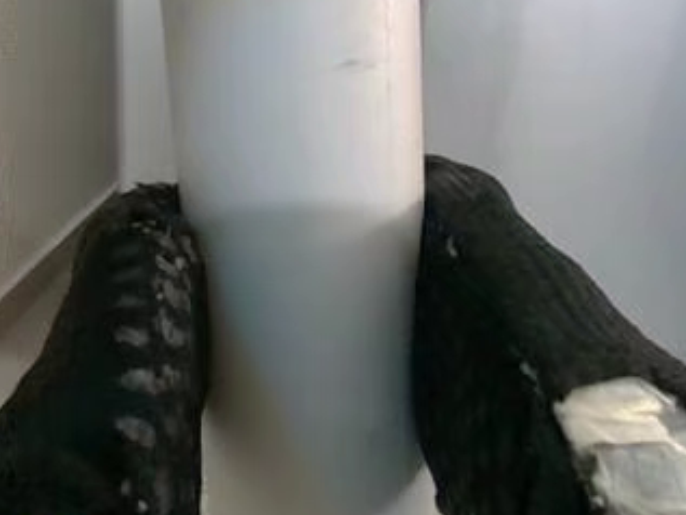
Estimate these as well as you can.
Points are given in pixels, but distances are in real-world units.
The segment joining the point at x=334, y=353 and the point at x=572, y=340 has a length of 3 centimeters.
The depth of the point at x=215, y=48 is 8 centimeters.
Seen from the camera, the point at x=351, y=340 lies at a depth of 9 centimeters.
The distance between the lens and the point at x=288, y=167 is 8 centimeters.
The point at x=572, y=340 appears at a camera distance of 7 centimeters.
